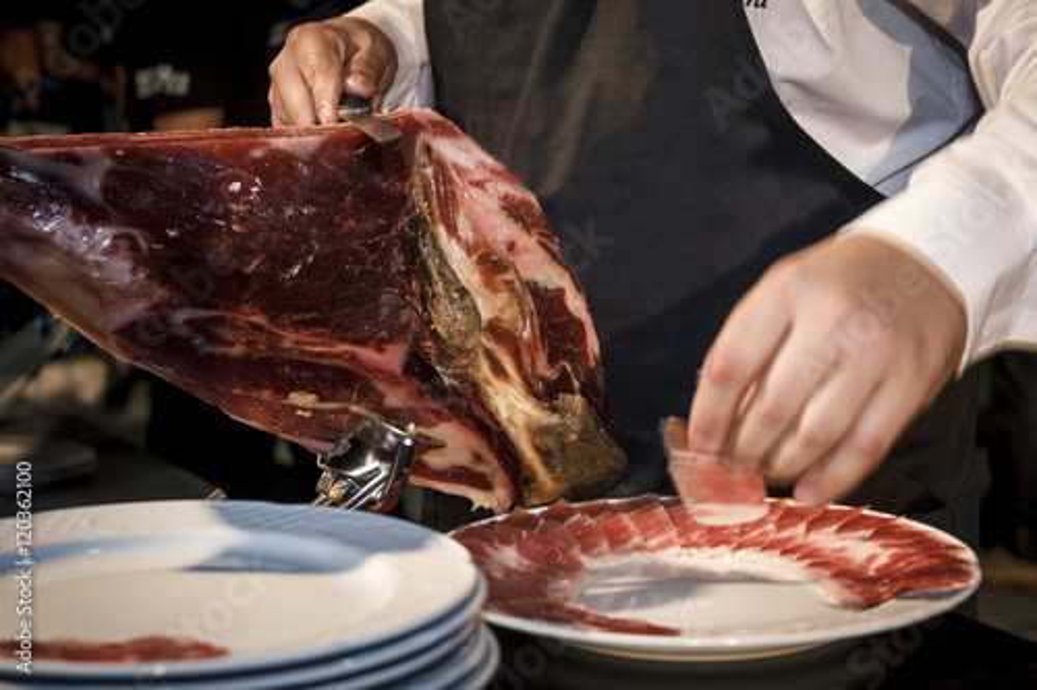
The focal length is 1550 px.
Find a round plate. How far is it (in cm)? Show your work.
Position in the image: (724, 610)
Edge pixels: (484, 614), (977, 585)
Apparent span = sqrt((977 - 484)^2 + (614 - 585)^2) = 494 px
Actual span ≈ 26.0 cm
Depth = focal length * actual span / apparent span = 1550 * 26.0 / 494 = 81.6 cm
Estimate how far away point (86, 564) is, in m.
0.78
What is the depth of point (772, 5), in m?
1.18
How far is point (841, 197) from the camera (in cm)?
119.2
